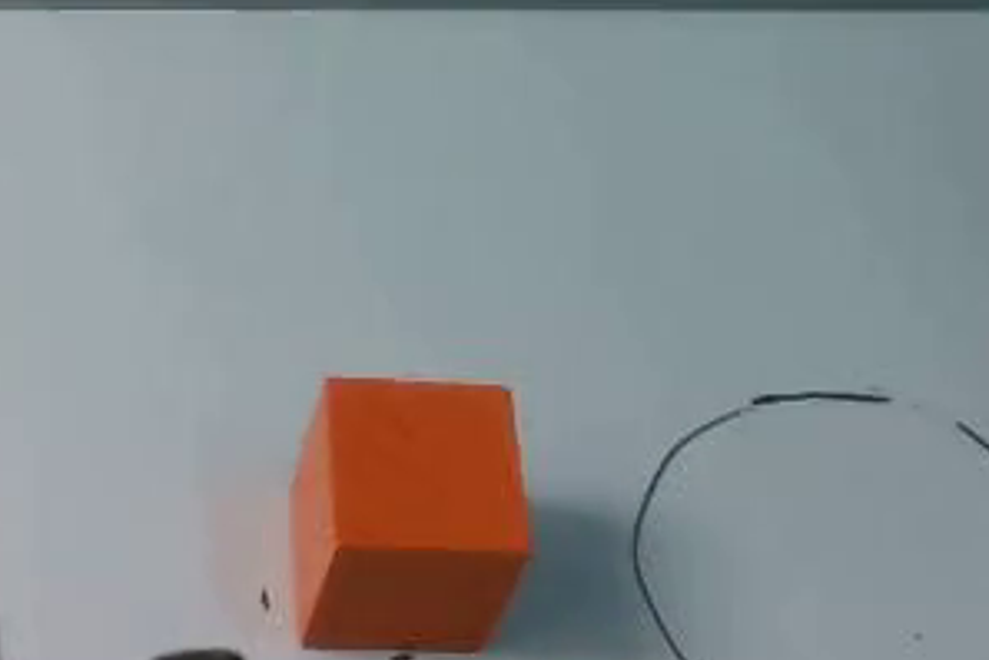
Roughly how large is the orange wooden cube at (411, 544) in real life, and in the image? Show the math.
Physical span: about 6.7 cm
Edges: (411, 383), (411, 648)
Span in the image = 648 - 383 = 265 px
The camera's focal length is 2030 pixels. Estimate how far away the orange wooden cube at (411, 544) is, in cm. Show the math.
Depth = focal length * physical span / span in the image = 2030 * 6.7 / 265 = 51.3 cm
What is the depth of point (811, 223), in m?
0.648
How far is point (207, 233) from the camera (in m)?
0.590
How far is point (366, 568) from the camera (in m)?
0.475
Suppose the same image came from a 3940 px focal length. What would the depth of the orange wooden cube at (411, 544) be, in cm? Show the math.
Depth = focal length * physical span / span in the image = 3940 * 6.7 / 265 = 99.6 cm
